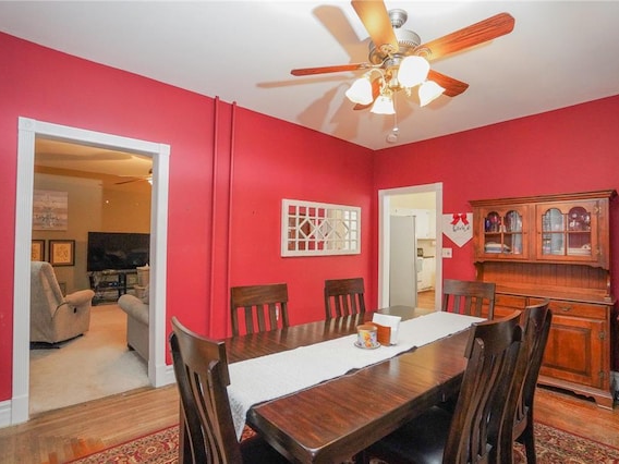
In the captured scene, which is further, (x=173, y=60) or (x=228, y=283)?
(x=228, y=283)

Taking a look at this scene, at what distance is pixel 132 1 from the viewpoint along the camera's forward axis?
6.12 ft

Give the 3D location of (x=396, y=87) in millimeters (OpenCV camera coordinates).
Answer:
(488, -812, 1857)

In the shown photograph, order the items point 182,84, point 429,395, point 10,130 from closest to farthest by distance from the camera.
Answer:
point 429,395 < point 10,130 < point 182,84

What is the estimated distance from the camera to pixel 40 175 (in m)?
6.39

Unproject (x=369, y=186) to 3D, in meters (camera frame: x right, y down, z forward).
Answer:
(0.87, -0.64, 4.71)

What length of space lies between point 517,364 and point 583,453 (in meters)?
1.38

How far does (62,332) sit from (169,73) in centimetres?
326

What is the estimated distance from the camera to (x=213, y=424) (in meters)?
0.99

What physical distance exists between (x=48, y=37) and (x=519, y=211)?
4000 millimetres

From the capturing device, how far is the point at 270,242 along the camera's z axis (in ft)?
11.8

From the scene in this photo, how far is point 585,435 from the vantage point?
221 centimetres

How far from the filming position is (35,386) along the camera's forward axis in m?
2.82

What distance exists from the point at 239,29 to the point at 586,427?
11.8ft

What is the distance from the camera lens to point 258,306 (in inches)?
86.0

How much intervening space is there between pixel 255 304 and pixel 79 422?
1508 millimetres

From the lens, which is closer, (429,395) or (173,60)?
(429,395)

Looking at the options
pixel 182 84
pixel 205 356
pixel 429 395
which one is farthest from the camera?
pixel 182 84

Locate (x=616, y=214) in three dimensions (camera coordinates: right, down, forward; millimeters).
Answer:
(2690, -158, 2874)

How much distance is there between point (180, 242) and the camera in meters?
2.93

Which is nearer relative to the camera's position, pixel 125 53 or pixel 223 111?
pixel 125 53

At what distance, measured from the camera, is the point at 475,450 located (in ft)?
3.99

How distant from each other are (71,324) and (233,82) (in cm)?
350
